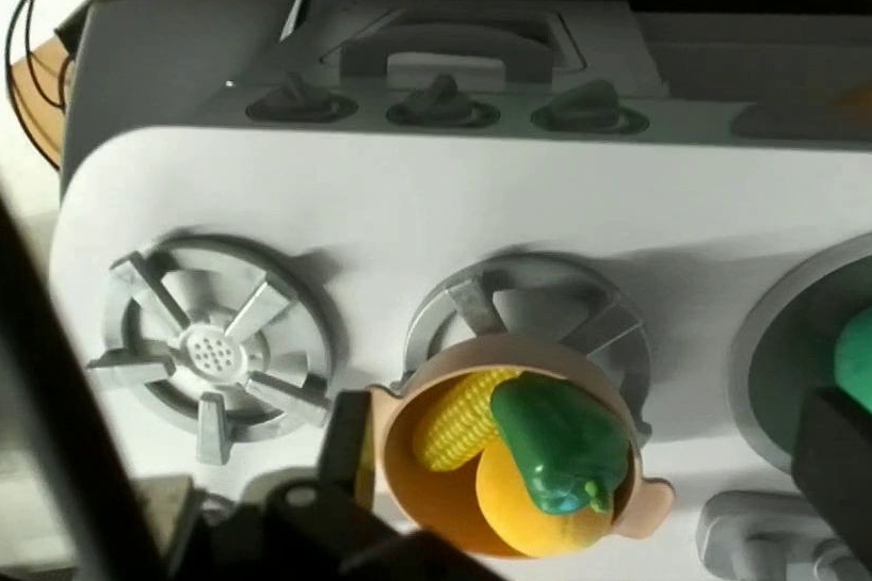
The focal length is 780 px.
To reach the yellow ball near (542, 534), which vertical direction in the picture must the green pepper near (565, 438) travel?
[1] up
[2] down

2

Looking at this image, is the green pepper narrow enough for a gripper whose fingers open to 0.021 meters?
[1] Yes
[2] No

2

